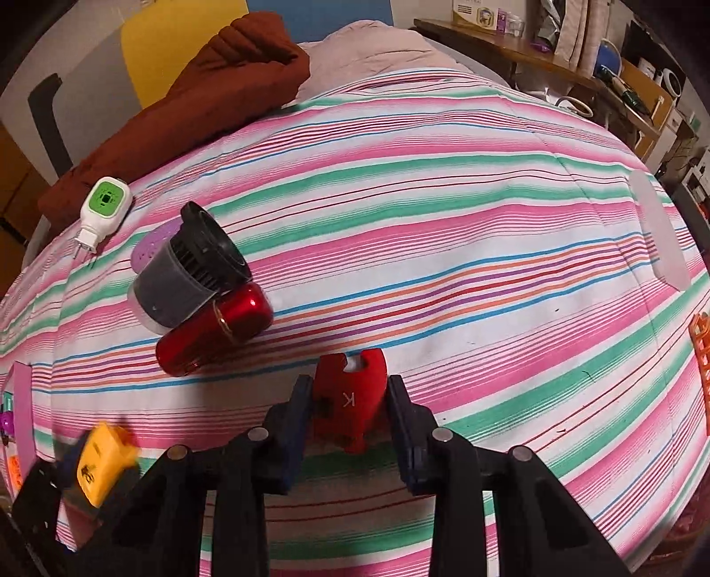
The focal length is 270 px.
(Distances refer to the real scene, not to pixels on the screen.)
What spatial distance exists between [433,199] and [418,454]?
15.8 centimetres

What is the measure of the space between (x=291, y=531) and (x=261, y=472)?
2.81 inches

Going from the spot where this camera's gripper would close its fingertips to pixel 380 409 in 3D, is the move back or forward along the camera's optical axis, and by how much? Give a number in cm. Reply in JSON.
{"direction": "back", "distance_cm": 2.1}

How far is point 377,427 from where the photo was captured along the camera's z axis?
108mm

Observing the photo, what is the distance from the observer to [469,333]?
13.3 cm

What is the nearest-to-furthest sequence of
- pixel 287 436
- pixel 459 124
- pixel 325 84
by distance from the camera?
1. pixel 287 436
2. pixel 459 124
3. pixel 325 84

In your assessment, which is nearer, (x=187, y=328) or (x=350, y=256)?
(x=187, y=328)

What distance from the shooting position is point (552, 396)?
0.367ft

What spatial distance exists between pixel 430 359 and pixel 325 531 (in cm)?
10.2

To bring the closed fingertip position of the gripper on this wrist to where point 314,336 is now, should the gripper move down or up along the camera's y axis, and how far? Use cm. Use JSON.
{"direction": "up", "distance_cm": 2.3}

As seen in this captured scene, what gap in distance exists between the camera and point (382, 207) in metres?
0.17

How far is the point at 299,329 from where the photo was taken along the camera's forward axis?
144 millimetres

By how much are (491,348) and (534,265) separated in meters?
0.07

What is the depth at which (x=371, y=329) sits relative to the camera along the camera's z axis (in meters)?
0.14

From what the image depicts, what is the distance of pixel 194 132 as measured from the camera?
0.682ft

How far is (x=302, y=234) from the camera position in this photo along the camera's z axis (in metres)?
0.17

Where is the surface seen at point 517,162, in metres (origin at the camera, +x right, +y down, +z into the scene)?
(0.148, -0.130, 0.181)

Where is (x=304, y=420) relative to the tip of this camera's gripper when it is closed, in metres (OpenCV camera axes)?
(-0.018, 0.004, -0.036)

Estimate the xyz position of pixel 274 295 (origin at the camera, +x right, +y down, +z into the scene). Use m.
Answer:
(-0.043, -0.009, 0.154)

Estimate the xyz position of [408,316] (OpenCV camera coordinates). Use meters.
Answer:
(0.031, 0.003, 0.141)

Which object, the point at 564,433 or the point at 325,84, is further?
the point at 325,84

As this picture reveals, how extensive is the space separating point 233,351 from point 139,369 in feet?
0.26

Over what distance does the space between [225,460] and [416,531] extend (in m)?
0.10

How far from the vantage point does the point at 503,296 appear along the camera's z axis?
0.454 feet

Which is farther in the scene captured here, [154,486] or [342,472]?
[342,472]

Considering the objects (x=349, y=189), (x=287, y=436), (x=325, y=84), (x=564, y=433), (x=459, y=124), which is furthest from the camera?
(x=325, y=84)

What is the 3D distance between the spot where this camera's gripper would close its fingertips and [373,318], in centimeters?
3.7
